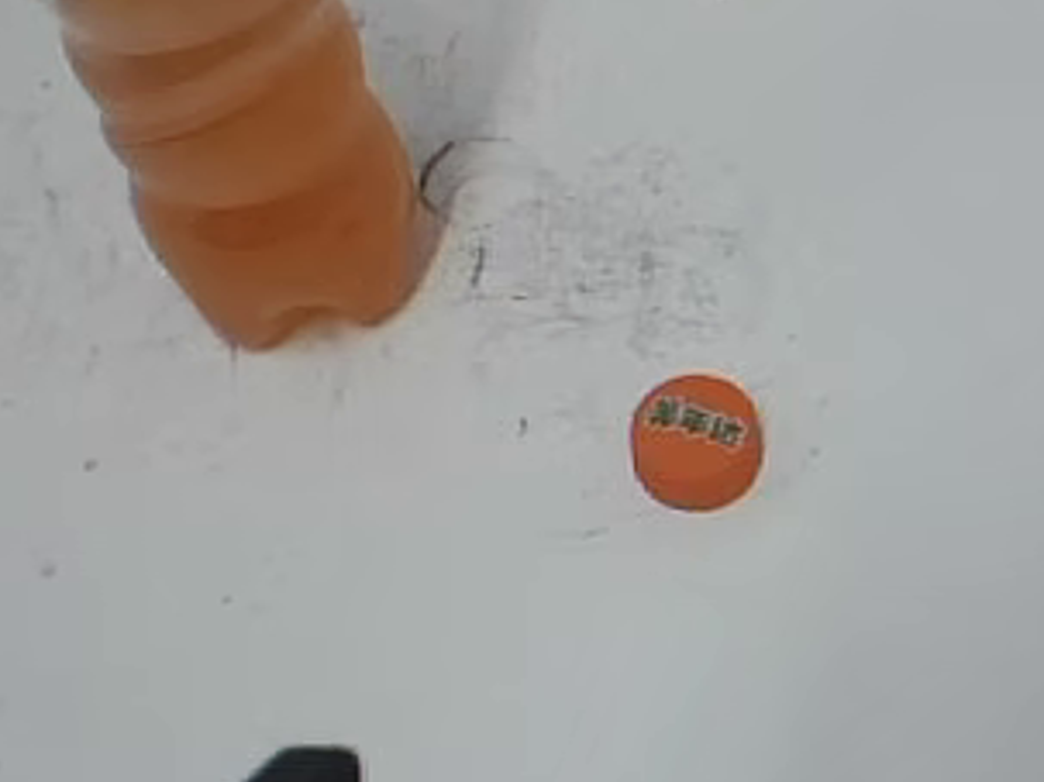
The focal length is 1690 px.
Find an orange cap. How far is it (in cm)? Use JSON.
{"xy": [694, 435], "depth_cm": 36.1}
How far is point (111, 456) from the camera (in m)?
0.377
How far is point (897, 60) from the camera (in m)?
0.434
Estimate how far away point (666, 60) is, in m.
0.436
